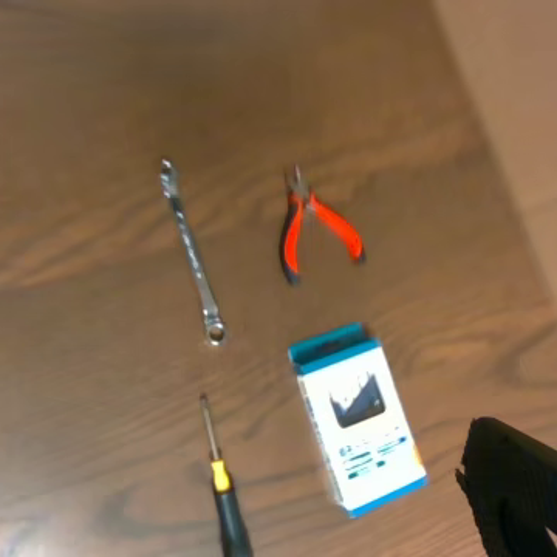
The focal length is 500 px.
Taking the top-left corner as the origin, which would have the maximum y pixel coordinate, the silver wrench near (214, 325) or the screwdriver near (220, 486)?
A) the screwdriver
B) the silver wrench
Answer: A)
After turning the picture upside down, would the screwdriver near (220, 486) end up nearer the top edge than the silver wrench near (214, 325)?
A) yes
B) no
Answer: A)
